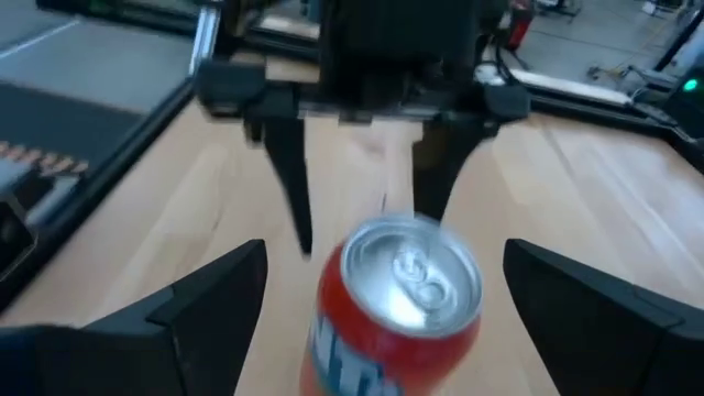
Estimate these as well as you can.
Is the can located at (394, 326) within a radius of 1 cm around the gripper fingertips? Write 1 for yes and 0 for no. 0
